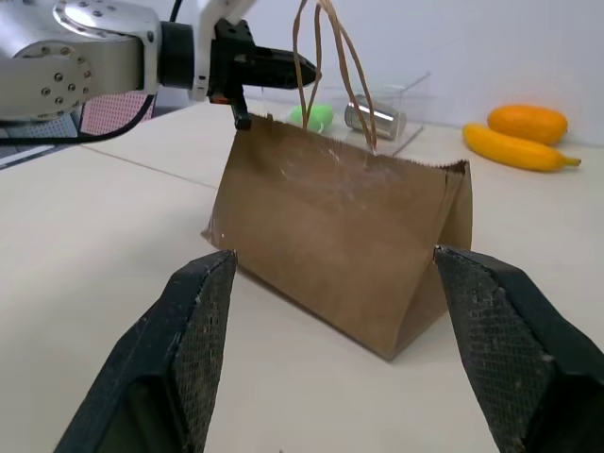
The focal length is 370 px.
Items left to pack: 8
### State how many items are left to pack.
There are 8 items left to pack.

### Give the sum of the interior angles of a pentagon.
540 degrees

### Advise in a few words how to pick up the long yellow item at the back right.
Grip gently around its middle.

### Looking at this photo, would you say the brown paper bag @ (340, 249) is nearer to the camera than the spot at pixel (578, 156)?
yep

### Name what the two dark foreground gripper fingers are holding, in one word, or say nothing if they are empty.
Nothing

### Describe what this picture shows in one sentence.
A robot arm is at the top edge of a brown paper bag lying on a white table, with a few other items behind it and two dark gripper fingers in the foreground.

